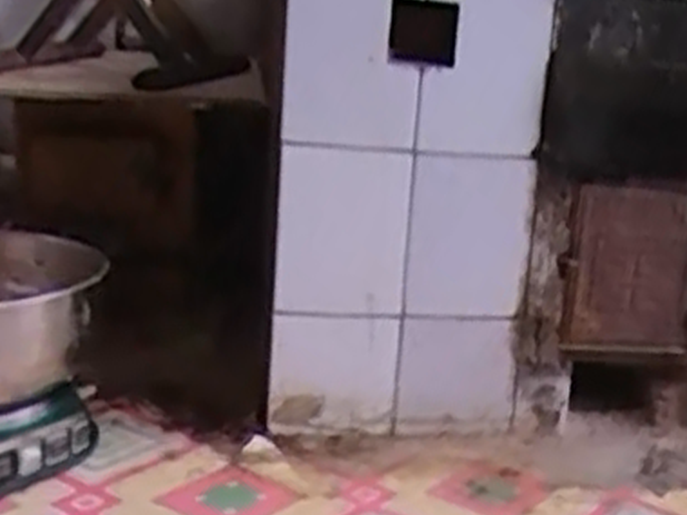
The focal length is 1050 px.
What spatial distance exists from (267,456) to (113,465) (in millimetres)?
169

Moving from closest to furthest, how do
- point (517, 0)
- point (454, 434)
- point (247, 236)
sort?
point (517, 0), point (454, 434), point (247, 236)

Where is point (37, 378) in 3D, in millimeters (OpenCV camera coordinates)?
(-325, 129, 1201)

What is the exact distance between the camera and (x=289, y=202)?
4.015 ft

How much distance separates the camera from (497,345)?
4.275 ft

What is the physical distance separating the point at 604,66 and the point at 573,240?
0.218 metres

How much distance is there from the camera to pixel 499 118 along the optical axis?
4.002 ft

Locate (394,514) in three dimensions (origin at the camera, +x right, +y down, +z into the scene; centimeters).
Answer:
(5.5, 27.4, 113.3)

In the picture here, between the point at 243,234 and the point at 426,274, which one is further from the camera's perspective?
the point at 243,234

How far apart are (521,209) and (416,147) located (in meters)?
0.148

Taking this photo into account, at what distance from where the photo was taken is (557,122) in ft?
4.061

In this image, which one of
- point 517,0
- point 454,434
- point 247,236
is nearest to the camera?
point 517,0

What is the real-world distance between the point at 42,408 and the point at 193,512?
22.5cm

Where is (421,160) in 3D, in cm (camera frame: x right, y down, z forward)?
(9.2, -11.4, 123.0)

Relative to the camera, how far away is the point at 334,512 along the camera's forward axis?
1159mm

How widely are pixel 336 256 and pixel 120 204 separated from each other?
0.414 metres

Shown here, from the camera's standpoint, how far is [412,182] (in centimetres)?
124.1

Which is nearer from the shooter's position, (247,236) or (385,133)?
(385,133)

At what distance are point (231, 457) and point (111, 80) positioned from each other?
56.8 cm

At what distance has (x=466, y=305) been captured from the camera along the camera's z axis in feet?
4.202

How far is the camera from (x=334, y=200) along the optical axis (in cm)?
122.5

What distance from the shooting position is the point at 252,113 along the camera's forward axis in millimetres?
1565

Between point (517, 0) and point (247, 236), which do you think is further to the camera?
point (247, 236)
